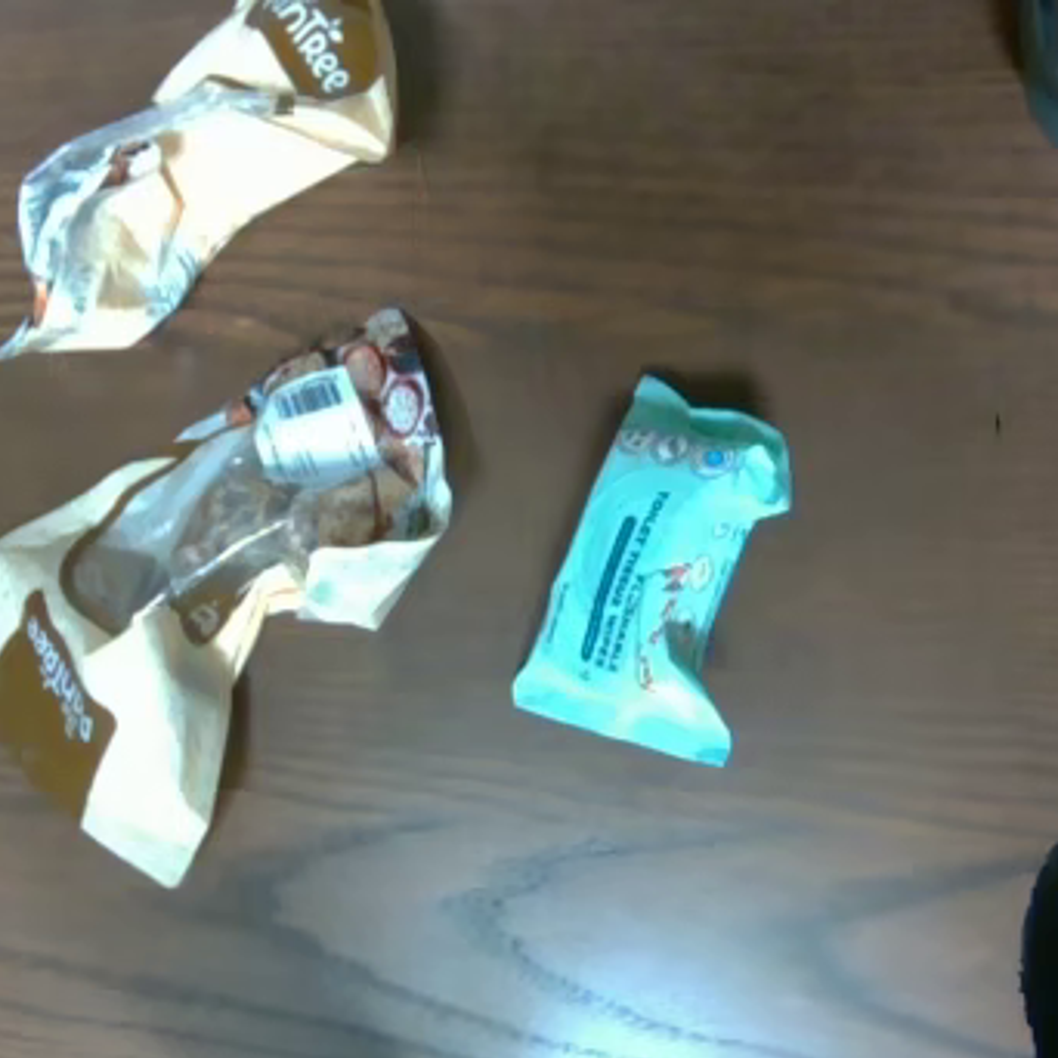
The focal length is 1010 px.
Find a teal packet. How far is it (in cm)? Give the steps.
Pixel: (697, 468)
Edge pixels: (613, 738), (742, 417)
Span in the image = √((742 − 613)² + (738 − 417)²) = 346 px
Real span ≈ 11.3 cm
Depth = focal length × real span / span in the image = 1010 × 11.3 / 346 = 33.0 cm
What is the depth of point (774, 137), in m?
0.37
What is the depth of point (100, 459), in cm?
40.8
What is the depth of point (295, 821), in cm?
38.1
